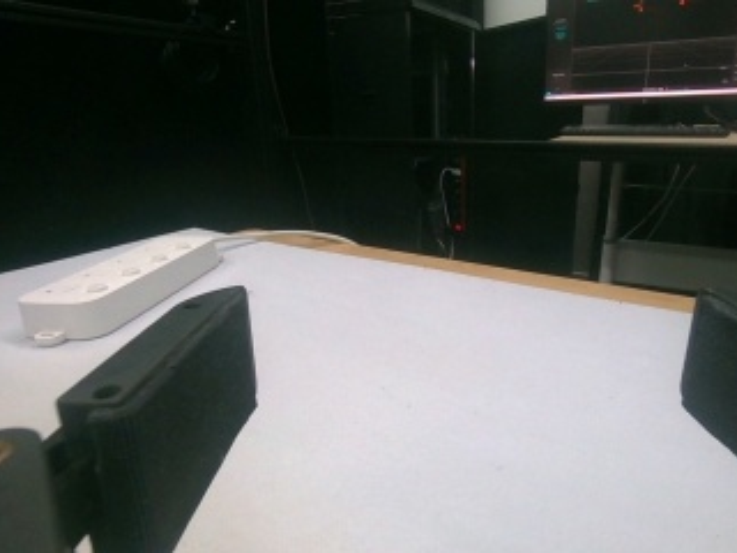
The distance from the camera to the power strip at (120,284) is 0.433 m.
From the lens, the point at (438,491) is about 0.222 m away.
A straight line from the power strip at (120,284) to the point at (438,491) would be 0.329 m long.
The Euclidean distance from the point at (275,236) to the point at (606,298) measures 0.448 m.
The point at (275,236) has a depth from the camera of 0.716 m.
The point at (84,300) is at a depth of 0.396 m.
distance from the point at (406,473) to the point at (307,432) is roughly 0.062 m
